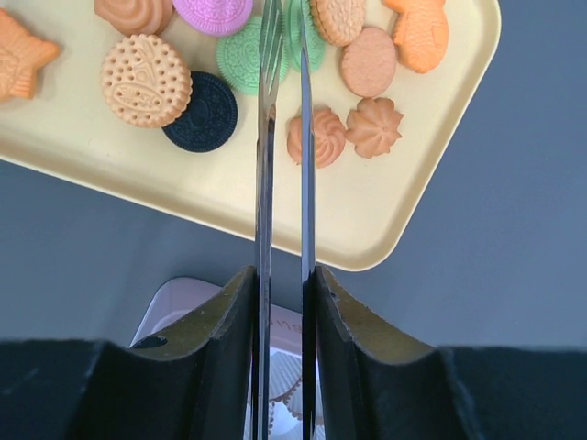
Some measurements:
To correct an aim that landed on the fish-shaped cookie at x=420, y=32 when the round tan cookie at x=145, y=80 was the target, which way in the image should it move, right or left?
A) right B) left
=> B
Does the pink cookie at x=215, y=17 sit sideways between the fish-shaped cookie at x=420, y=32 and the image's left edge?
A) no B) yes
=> B
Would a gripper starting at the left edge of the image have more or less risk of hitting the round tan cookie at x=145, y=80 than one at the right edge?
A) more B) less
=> A
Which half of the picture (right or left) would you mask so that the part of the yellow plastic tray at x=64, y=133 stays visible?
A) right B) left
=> A
